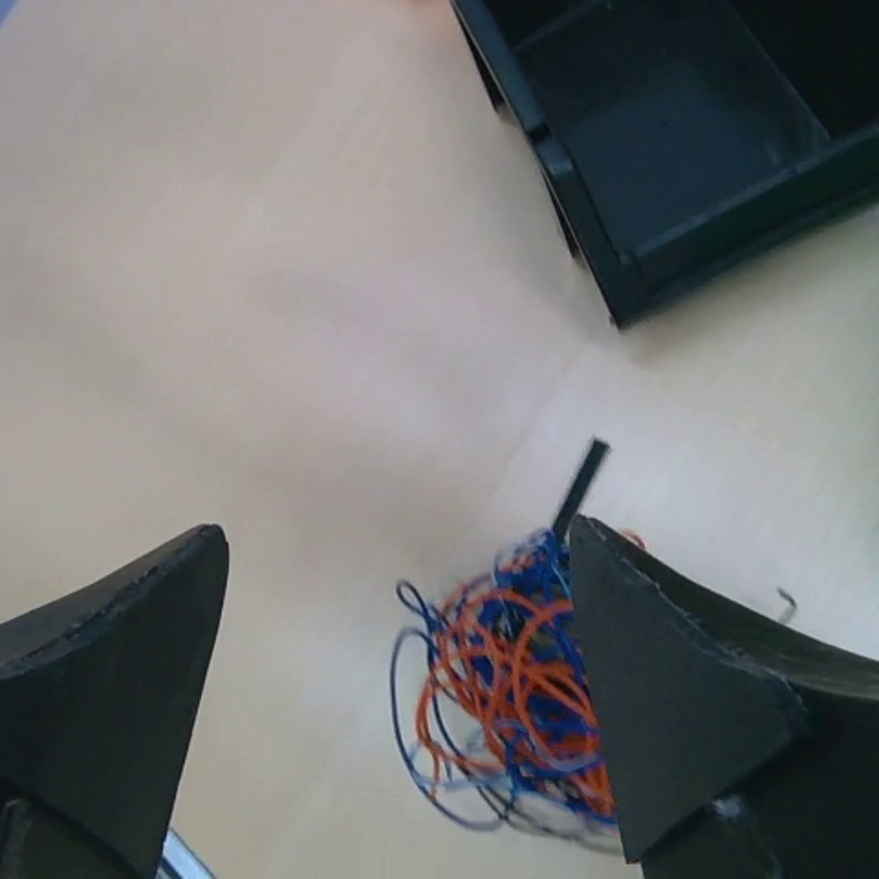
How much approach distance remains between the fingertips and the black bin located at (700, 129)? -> 216mm
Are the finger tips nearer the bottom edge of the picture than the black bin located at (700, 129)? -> yes
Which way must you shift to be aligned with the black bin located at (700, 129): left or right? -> right
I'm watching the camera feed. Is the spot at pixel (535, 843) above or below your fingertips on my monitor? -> below
